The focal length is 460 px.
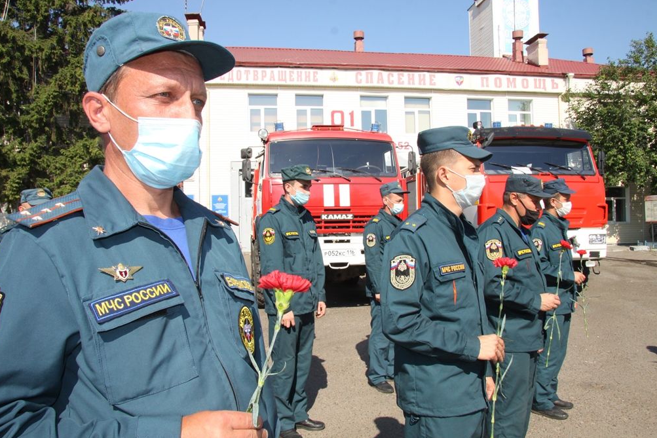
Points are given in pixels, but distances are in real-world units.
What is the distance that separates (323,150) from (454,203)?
6.00 meters

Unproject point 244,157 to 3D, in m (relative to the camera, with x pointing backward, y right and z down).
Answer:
(-8.71, -1.59, -1.16)

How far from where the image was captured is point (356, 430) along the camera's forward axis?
4.13 metres

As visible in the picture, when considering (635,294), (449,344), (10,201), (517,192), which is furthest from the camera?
(10,201)

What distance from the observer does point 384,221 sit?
573 centimetres

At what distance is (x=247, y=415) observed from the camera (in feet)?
3.68

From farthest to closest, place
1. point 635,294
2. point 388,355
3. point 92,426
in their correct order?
1. point 635,294
2. point 388,355
3. point 92,426

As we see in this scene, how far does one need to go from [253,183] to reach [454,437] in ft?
24.2

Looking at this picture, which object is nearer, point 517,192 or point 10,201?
point 517,192

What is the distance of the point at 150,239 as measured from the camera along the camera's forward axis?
4.03ft

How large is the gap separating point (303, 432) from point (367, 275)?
6.72ft

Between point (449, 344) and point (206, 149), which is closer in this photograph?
point (449, 344)

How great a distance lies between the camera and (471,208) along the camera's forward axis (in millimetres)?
8724

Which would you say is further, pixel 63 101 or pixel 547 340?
pixel 63 101

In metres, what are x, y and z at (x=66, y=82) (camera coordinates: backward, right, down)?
(-17.40, -9.89, -5.17)

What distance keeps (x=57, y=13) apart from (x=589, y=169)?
1996cm

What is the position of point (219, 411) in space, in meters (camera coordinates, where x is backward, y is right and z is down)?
(-1.08, -0.25, 0.45)

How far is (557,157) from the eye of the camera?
899 centimetres

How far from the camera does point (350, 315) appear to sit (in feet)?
28.6

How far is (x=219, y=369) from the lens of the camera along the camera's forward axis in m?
1.21

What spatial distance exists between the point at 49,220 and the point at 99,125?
40 centimetres

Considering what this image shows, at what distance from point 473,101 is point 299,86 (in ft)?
27.7

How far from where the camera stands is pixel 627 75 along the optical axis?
67.5ft
